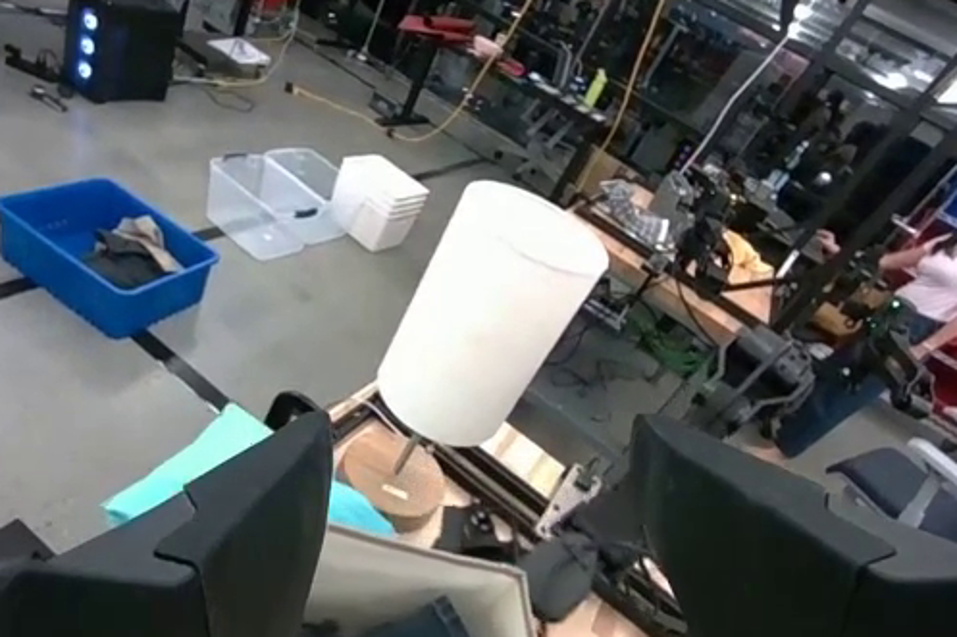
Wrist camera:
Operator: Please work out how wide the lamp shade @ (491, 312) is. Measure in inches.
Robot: 6.0 in.
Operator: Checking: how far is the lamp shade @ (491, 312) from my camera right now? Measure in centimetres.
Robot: 59.5 cm.
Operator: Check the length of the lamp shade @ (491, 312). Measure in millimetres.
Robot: 281 mm.
